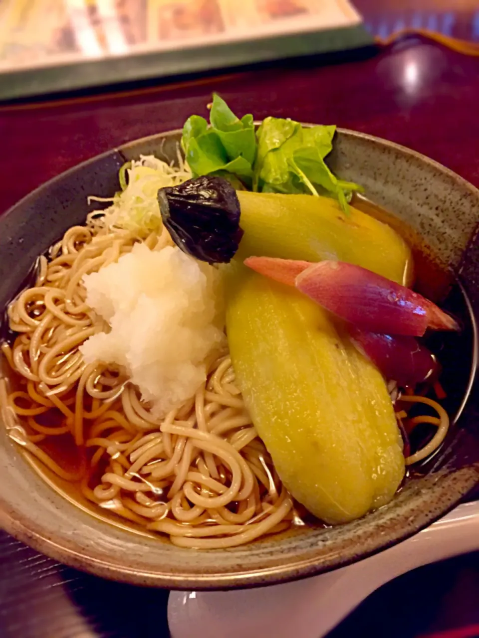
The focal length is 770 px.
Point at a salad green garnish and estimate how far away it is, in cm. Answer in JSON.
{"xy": [263, 154], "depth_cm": 34.5}
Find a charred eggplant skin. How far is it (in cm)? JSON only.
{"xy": [203, 218], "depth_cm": 27.1}
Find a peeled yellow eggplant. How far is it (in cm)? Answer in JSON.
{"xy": [314, 399], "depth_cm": 26.0}
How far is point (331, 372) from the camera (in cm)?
26.6
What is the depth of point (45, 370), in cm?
32.0
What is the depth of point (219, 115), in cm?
34.7
